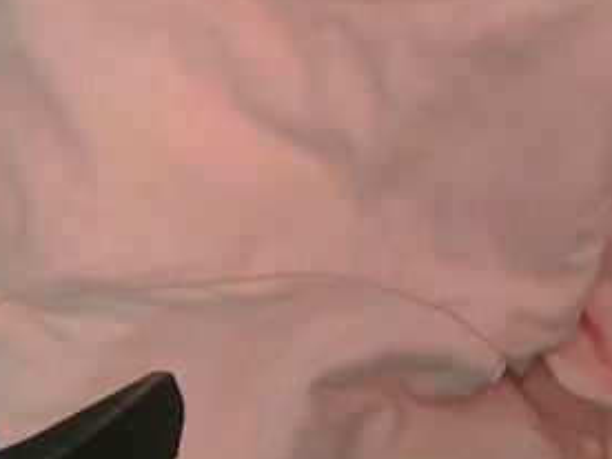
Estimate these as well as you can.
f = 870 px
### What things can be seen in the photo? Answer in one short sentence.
A piece of pink fabric and a dark gripper finger are in view.

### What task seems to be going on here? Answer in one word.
Folding

### Estimate depth: the point at column 171, row 402. A rough figure will do.
15 centimetres

### How far back from the lens is the point at column 3, row 154? A rough figure will do.
32 centimetres

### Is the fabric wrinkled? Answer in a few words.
Yes, it is wrinkled.

### In this picture, how far from the camera is the shirt at column 302, row 72? A rough figure will do.
26 centimetres

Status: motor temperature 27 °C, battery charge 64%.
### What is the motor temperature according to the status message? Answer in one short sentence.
The motor temperature is 27 °C.

